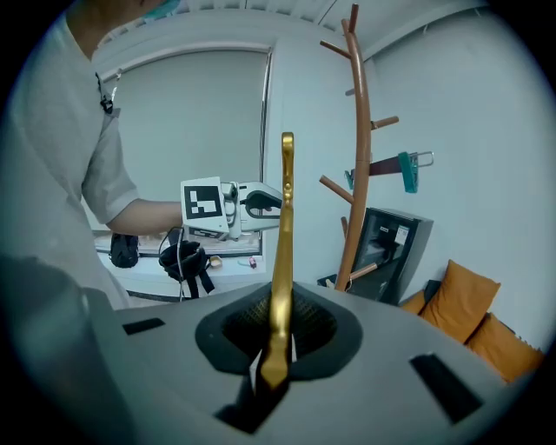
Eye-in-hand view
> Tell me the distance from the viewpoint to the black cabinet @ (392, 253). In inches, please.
approx. 26in
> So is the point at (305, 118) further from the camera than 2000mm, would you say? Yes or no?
no
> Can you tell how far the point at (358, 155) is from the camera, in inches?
approx. 10in
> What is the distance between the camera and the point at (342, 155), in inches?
approx. 41in
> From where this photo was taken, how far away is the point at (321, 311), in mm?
approx. 65mm
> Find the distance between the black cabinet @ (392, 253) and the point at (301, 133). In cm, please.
approx. 107cm
